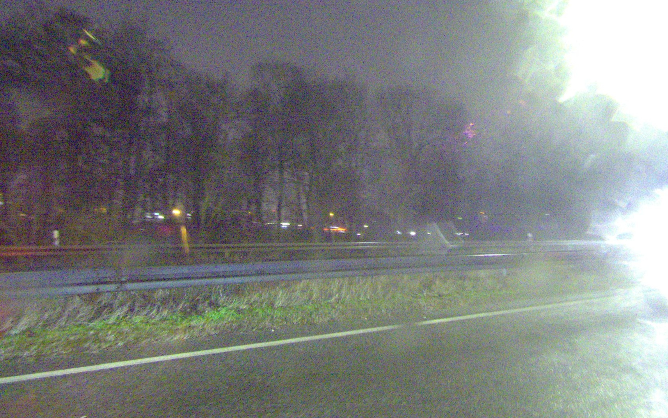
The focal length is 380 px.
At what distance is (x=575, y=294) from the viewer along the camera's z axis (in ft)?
24.7

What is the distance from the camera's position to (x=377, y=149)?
75.8 ft

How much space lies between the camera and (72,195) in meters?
23.3

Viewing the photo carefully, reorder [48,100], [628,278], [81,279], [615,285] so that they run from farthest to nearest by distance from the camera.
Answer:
[48,100]
[628,278]
[615,285]
[81,279]

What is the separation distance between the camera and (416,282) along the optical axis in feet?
24.6

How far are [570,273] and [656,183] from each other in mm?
7731

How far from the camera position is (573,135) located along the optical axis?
58.5 metres

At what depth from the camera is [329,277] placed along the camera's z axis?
7014 millimetres

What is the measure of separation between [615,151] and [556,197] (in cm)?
1456

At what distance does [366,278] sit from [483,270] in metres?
3.31

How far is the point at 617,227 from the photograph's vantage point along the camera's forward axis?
117 feet

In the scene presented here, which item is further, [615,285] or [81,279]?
[615,285]

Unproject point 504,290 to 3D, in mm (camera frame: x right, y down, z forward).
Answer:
(3464, 1584, 7638)

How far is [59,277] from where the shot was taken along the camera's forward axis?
196 inches

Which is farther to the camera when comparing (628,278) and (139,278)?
(628,278)

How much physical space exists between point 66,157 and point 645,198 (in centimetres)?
3223

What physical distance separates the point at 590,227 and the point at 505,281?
32.5 metres

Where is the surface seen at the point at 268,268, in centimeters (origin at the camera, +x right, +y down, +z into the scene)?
(-104, 90, 615)

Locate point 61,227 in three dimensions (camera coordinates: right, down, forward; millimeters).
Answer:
(-12180, 809, 17786)

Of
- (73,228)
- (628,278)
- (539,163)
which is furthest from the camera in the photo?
(539,163)

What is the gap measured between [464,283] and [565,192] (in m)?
54.1

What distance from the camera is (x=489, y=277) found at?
8441 millimetres
